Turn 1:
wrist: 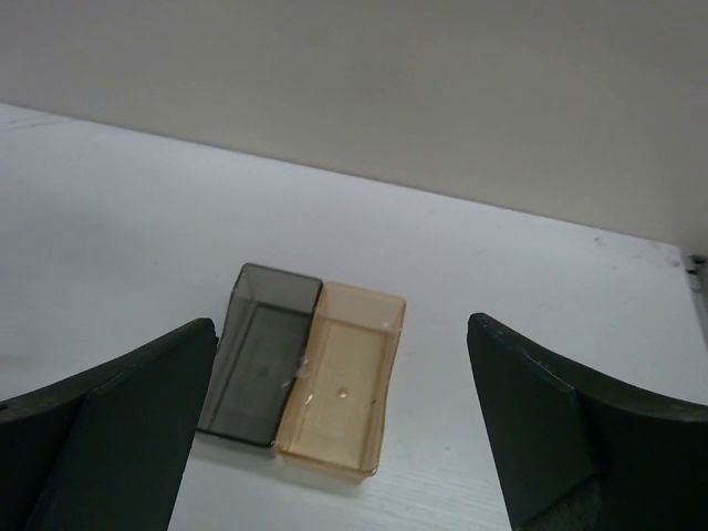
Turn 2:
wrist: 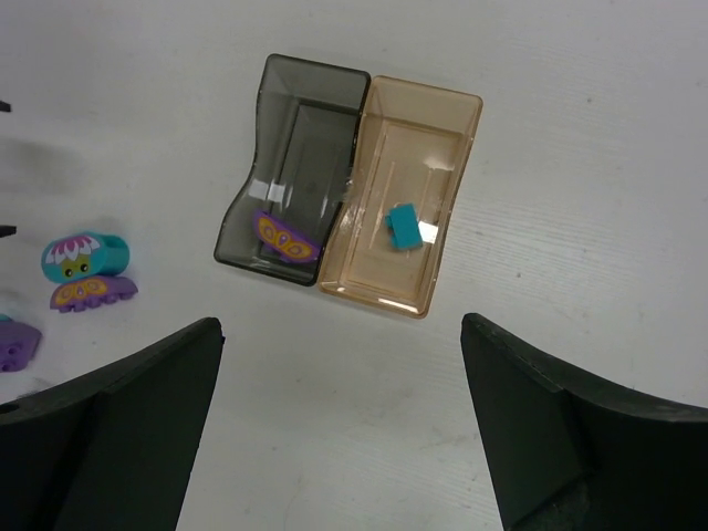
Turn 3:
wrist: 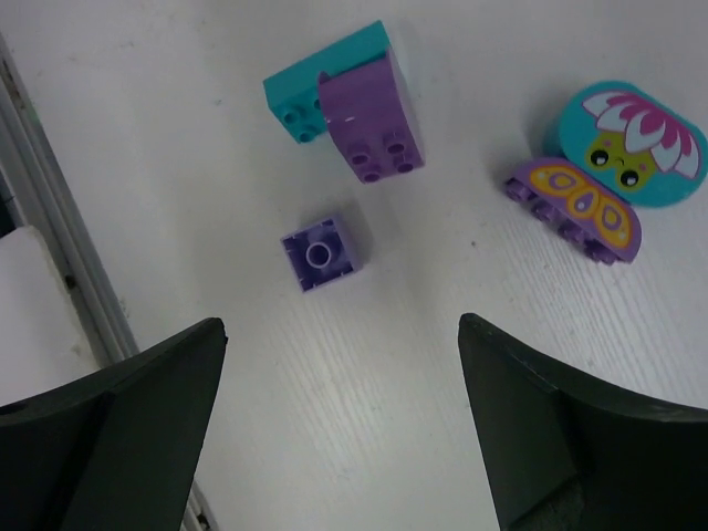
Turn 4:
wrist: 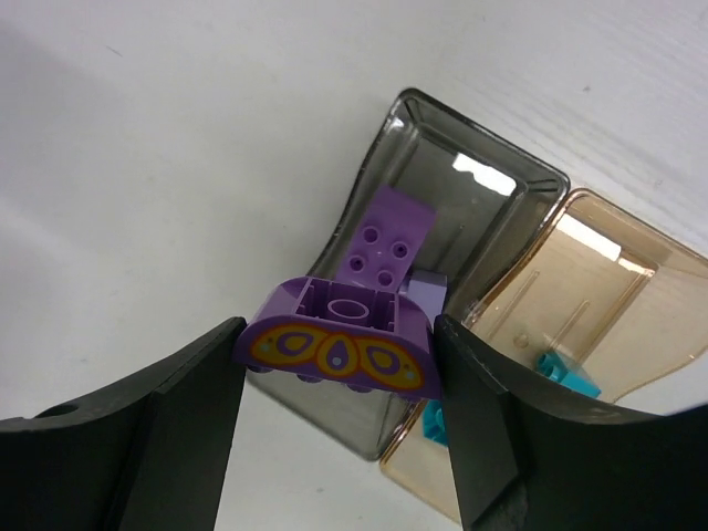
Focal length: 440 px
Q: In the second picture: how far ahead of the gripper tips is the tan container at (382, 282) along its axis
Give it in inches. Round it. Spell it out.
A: six inches
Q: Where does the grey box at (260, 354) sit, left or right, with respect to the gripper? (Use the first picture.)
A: left
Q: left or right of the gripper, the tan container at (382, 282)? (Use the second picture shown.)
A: right
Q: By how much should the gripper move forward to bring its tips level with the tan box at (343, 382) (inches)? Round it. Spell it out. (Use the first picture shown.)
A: four inches
